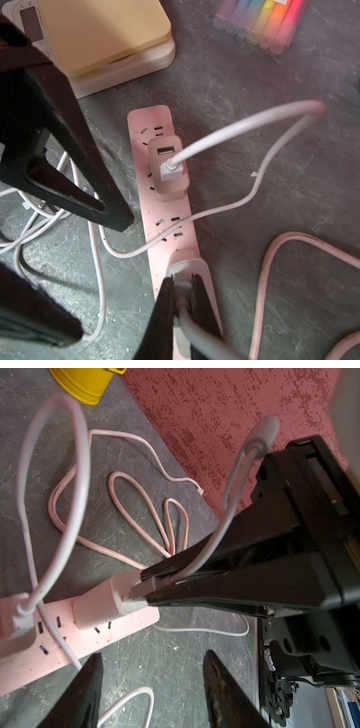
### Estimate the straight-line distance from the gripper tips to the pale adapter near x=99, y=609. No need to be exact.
Around 59mm.

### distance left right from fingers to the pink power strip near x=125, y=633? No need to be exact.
Left 25mm.

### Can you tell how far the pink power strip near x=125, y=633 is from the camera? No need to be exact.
Around 190mm.

